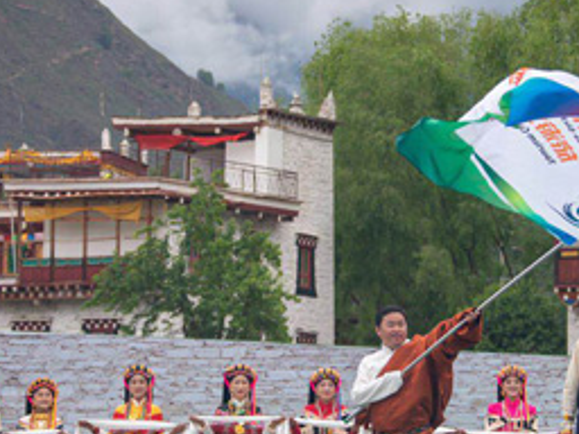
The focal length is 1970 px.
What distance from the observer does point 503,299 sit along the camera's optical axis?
52.9 m

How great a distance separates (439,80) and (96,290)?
11659 millimetres

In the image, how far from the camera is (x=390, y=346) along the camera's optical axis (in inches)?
519

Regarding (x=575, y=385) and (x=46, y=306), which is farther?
(x=46, y=306)

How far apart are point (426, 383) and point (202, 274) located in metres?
34.3

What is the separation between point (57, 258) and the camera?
181 ft

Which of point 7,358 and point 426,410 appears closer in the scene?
point 426,410

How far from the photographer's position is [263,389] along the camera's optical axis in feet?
88.0

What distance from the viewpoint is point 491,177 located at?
12.6 meters

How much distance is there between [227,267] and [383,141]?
10.4 metres

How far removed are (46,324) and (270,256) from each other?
9865 millimetres

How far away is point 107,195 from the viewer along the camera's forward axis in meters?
53.7

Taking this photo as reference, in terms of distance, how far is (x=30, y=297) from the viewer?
2181 inches

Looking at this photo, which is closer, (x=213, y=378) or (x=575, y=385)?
(x=575, y=385)

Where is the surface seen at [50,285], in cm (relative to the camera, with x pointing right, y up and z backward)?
(-656, -190, -5476)

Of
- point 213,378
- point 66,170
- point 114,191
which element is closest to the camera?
point 213,378

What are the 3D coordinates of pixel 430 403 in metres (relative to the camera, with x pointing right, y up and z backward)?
(0.93, -1.23, -12.88)

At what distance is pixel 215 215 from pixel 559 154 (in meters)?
35.8

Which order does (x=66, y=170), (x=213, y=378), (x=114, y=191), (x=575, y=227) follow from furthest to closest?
(x=66, y=170), (x=114, y=191), (x=213, y=378), (x=575, y=227)

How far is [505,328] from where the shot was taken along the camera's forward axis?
51.7 meters

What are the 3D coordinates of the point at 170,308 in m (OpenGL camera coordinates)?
(-2.82, -2.19, -47.18)

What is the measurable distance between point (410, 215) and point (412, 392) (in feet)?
140

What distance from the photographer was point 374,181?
182 ft
